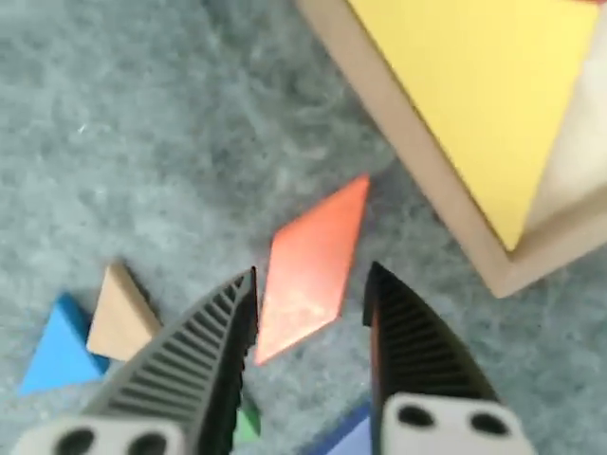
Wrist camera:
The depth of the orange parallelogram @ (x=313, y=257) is 13.5 centimeters.
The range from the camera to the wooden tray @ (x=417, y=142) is 12.7 centimeters.
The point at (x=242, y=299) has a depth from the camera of 11.1 centimeters.
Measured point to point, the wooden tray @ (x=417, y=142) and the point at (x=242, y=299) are 6.8 centimeters apart.
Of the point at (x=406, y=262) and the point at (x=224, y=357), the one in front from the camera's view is the point at (x=224, y=357).
